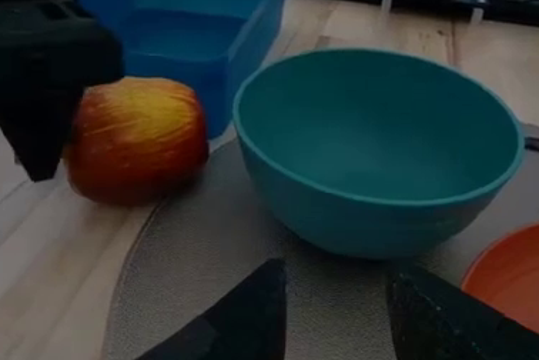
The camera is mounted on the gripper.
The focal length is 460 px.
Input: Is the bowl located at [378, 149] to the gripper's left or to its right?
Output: right
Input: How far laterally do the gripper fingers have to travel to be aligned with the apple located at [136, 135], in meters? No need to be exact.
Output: 0.10 m left
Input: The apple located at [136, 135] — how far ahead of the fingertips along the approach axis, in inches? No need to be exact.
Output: ~6 in
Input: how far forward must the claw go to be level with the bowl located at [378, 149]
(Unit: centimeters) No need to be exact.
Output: ~20 cm
